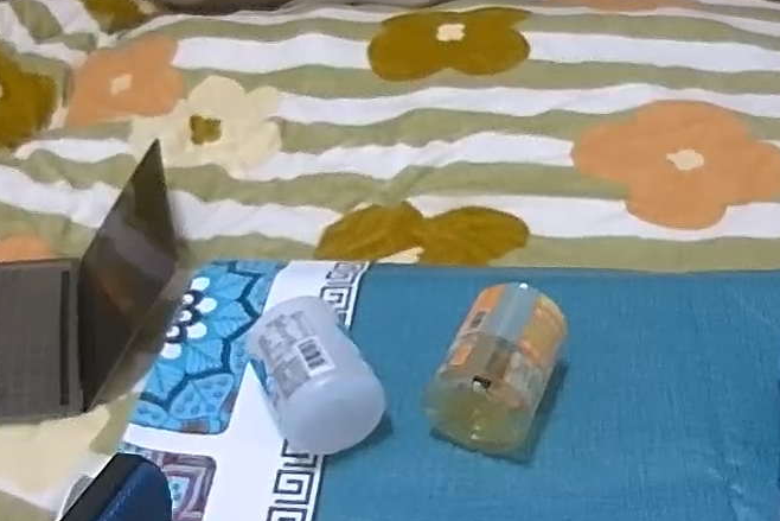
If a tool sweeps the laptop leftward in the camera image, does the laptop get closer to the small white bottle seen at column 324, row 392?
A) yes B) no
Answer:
B) no
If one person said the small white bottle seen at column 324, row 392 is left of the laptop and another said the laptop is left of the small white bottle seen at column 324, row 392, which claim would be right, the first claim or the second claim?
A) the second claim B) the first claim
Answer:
A) the second claim
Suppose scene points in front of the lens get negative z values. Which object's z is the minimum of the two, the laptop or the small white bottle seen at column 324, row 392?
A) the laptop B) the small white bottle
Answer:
A) the laptop
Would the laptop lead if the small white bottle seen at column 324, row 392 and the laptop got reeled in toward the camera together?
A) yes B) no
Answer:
B) no
